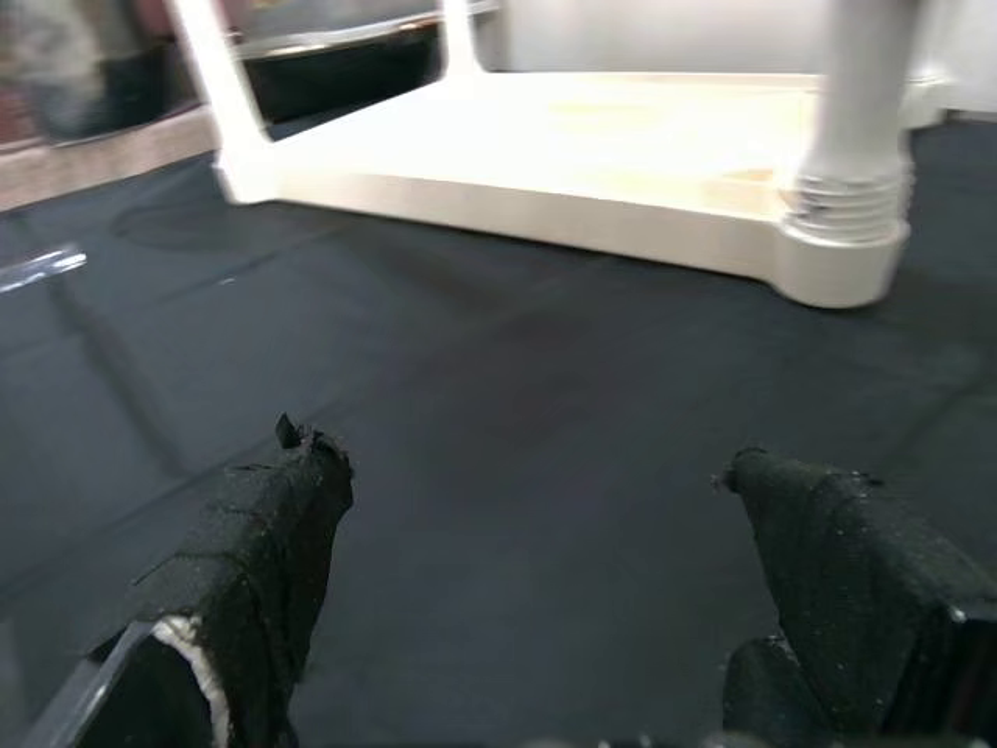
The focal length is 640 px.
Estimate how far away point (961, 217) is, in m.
0.344
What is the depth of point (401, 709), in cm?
15.6
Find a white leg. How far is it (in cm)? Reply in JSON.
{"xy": [843, 226], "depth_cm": 27.1}
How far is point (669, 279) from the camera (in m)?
0.326
